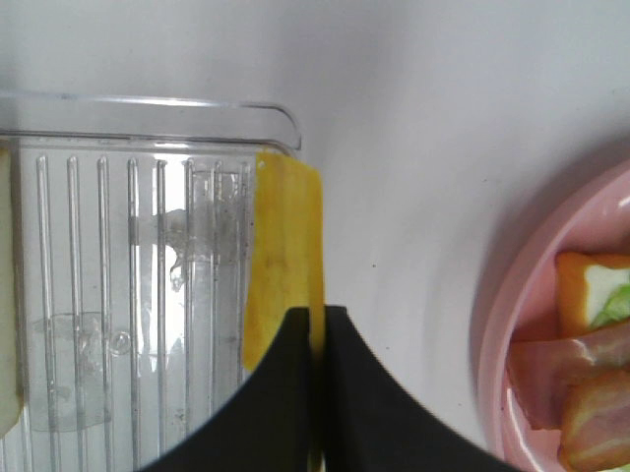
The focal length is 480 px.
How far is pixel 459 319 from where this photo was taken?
0.230m

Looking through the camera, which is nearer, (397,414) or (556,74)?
(397,414)

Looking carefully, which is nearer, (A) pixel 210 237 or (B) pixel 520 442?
(A) pixel 210 237

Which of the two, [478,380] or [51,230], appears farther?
[478,380]

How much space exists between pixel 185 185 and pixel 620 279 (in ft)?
0.617

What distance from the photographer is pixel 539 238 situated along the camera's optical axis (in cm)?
21.6

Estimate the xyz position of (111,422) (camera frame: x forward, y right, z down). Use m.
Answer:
(0.212, -0.087, 0.090)

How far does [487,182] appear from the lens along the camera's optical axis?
22.1cm

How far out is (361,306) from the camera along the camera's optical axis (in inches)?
8.72

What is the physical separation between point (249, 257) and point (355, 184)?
0.056 m

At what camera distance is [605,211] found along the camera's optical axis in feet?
0.725

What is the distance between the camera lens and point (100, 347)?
0.679ft

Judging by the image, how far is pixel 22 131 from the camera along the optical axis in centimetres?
14.7

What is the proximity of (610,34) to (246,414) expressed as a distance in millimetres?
230

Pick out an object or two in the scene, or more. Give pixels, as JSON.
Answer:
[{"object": "yellow cheese slice", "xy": [286, 266]}]

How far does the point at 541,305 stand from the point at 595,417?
0.162 ft

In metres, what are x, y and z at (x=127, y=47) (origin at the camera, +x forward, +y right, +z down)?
(0.190, -0.072, -0.065)

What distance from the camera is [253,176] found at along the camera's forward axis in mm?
205
